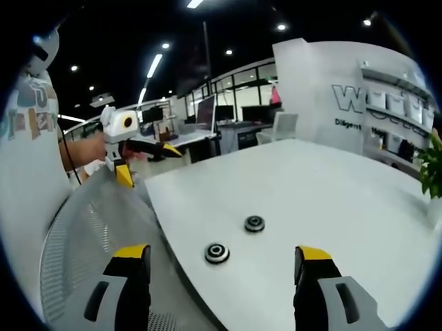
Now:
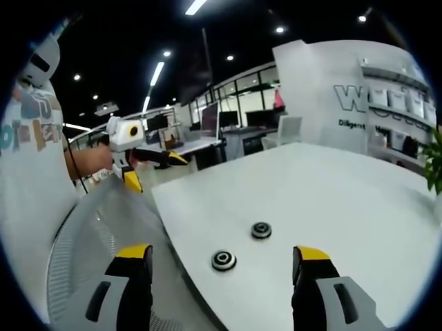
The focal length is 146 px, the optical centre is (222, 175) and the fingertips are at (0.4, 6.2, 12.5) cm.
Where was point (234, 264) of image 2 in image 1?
[227, 257]
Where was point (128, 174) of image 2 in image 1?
[120, 168]
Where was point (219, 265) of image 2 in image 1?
[212, 258]
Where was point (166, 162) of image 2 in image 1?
[160, 154]
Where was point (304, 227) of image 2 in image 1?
[298, 223]
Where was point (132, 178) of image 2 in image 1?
[124, 172]
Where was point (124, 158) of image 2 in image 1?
[117, 151]
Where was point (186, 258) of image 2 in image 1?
[179, 251]
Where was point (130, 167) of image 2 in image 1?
[123, 160]
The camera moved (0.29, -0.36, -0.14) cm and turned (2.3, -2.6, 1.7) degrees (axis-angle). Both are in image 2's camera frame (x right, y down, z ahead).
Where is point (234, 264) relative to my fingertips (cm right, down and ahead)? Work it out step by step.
Same point in image 1: (227, 257)
Lens distortion: too large to triangulate
Depth by eye ≈ 21.9 cm
Right of the camera ≈ 2.1 cm
Down from the camera ≈ 15.3 cm
Offset = (right, down, depth) - fingertips = (2.1, 15.3, 21.9) - (0.4, 6.2, 12.5) = (1.7, 9.1, 9.4) cm
Is that point where the fingertips would close? no
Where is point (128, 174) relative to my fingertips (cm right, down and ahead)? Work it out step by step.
Same point in image 1: (120, 168)
Lens distortion: too large to triangulate
Depth by eye ≈ 23.8 cm
Right of the camera ≈ -17.9 cm
Down from the camera ≈ -0.2 cm
Offset = (right, down, depth) - fingertips = (-17.9, -0.2, 23.8) - (0.4, 6.2, 12.5) = (-18.3, -6.4, 11.3) cm
Is that point where the fingertips would close? no
